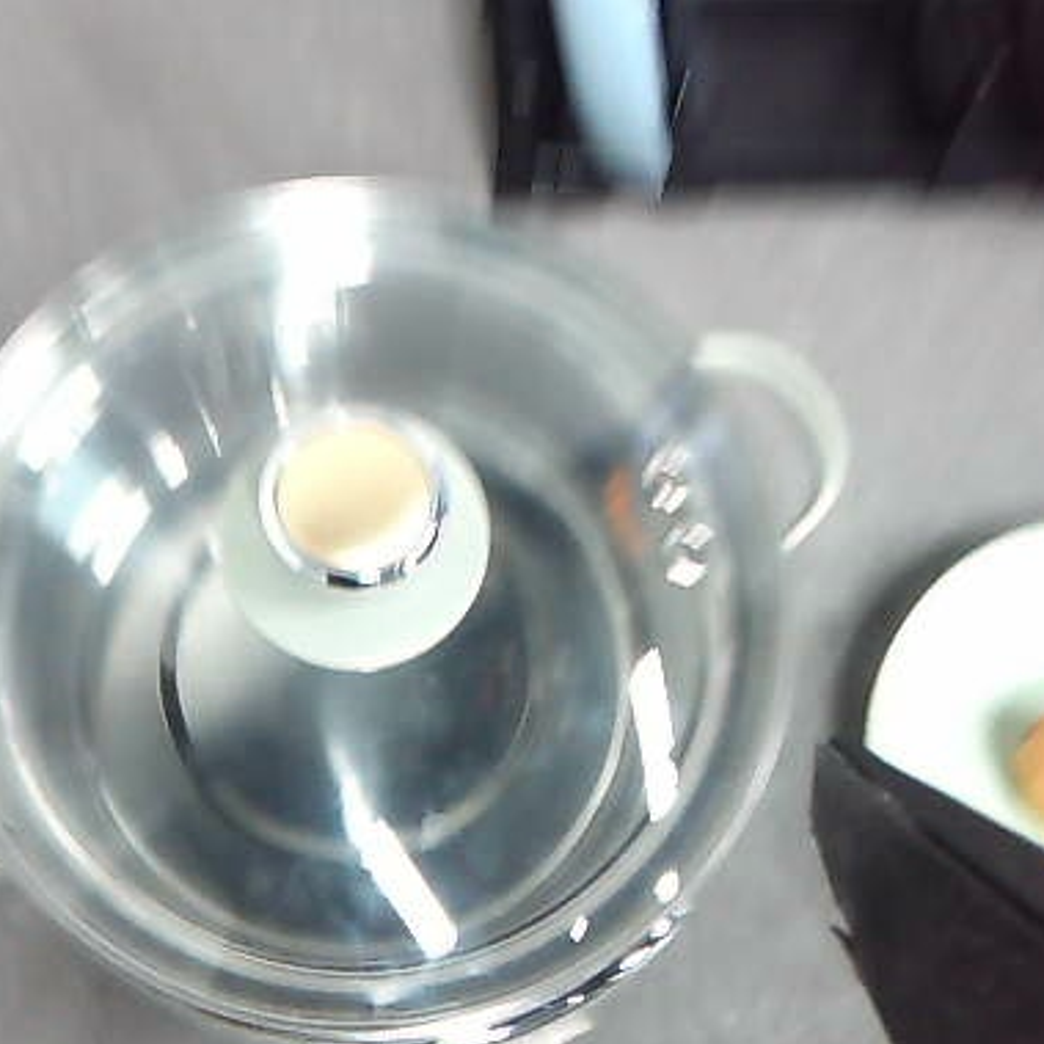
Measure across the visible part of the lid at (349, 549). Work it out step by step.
Actual span: about 25.0 cm
Edge pixels: (338, 182), (364, 1043)
Span in the image = sqrt((364 - 338)^2 + (1043 - 182)^2) = 861 px
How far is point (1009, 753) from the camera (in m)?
0.48
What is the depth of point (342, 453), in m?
0.31
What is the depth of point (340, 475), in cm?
30.8
